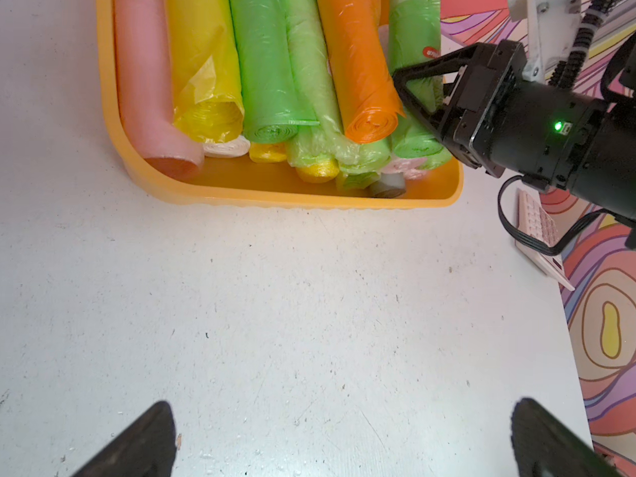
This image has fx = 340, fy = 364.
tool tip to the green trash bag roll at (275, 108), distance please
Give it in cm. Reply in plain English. About 20.1 cm from the green trash bag roll at (275, 108).
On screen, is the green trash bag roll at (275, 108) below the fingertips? No.
